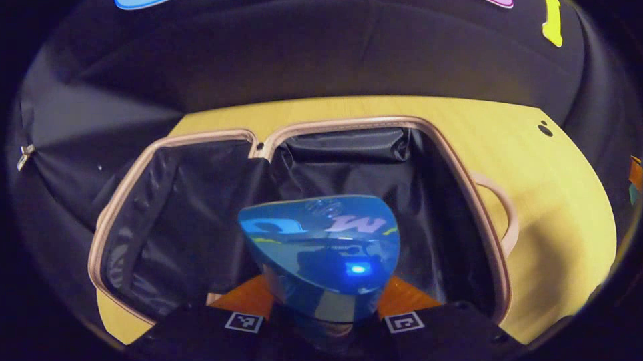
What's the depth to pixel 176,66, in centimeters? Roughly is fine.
30 cm
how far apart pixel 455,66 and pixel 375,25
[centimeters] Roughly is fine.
21 cm
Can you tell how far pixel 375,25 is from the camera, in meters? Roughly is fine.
0.26 m
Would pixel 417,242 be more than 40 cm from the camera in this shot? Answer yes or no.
no
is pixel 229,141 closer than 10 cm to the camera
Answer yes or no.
no
